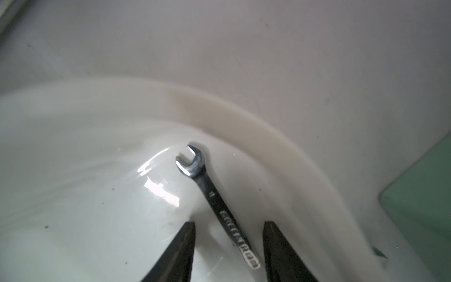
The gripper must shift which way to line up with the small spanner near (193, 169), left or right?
I'm going with left.
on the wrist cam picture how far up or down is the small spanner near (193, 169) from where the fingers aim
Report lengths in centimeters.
About 3.6cm up.
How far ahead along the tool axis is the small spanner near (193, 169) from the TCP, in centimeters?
About 0.8cm.
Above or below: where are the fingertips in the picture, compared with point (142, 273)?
In the picture, the fingertips are above point (142, 273).
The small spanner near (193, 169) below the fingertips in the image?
No.
